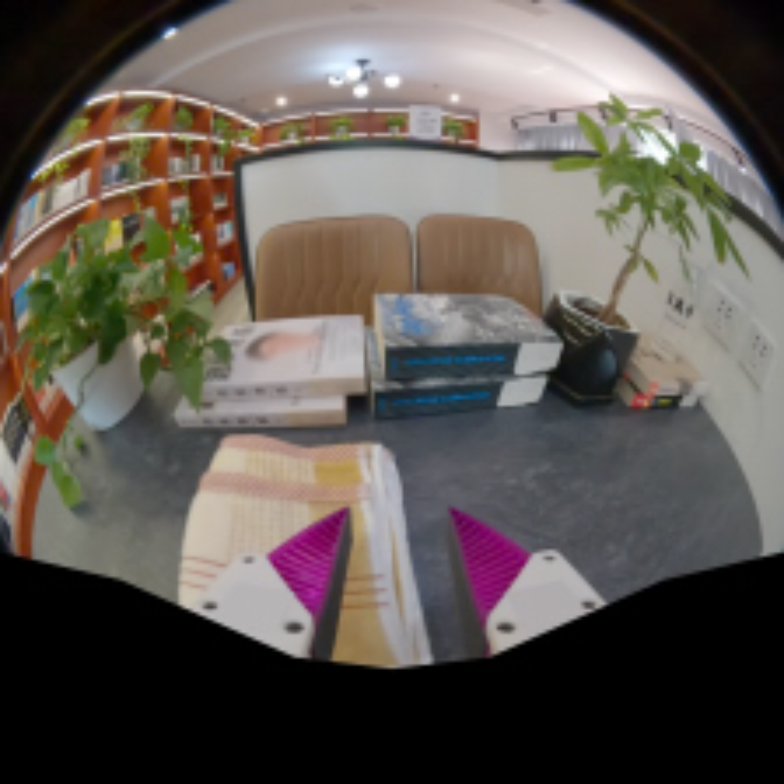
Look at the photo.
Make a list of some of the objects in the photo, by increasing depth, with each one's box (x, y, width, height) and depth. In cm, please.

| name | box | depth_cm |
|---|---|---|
| black plant pot | [542, 290, 95, 112] | 30.6 |
| thick dark book | [374, 294, 190, 88] | 30.8 |
| small book | [175, 396, 171, 31] | 31.1 |
| thick dark book | [368, 329, 178, 91] | 32.0 |
| white book | [203, 315, 165, 87] | 33.6 |
| brown leather chair | [256, 217, 157, 109] | 71.6 |
| brown leather chair | [416, 214, 126, 101] | 82.5 |

